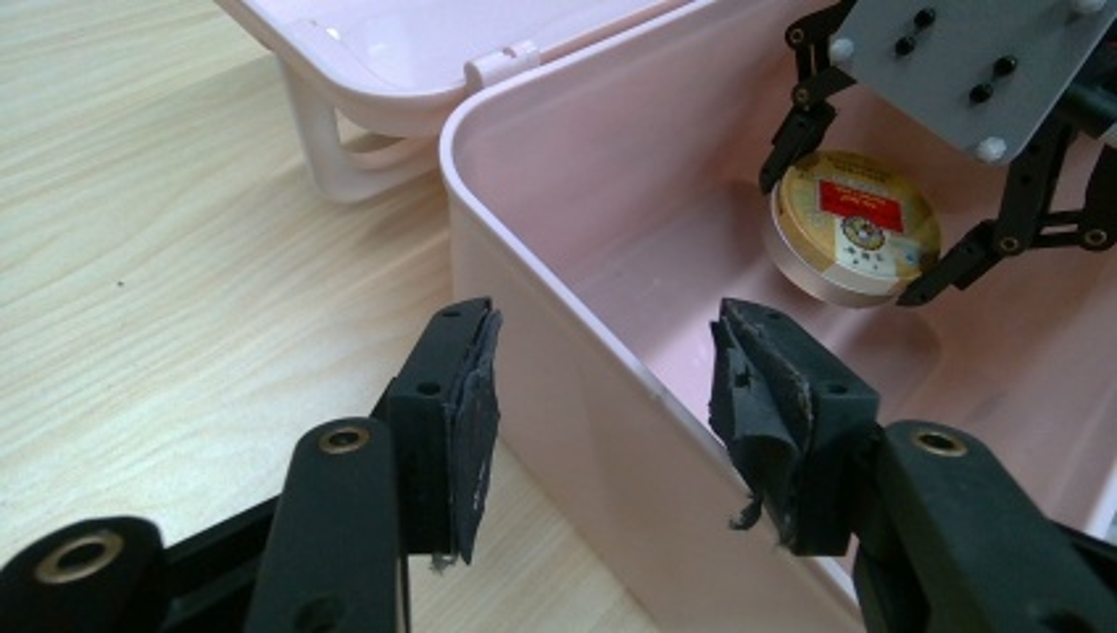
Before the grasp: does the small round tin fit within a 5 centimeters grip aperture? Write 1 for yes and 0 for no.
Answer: 0
